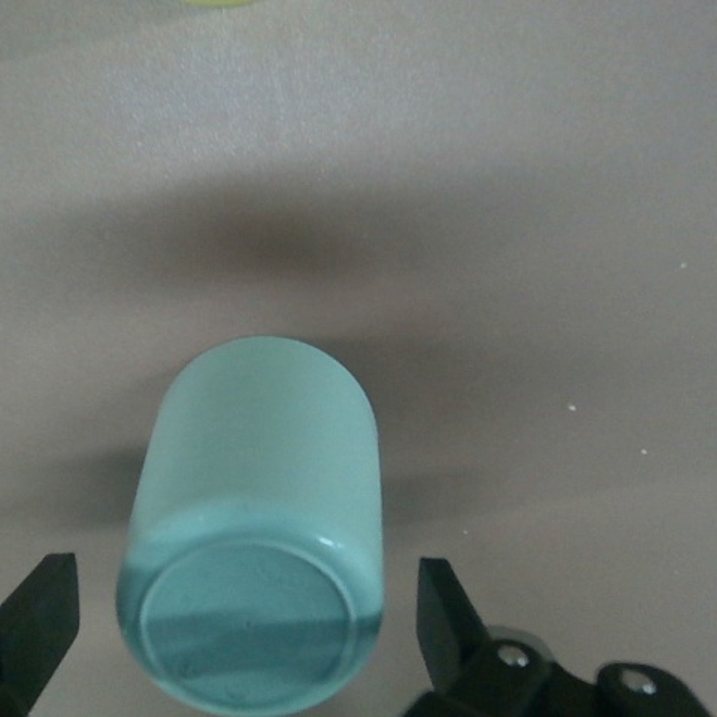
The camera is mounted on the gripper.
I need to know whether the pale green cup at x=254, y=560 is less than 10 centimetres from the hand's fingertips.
yes
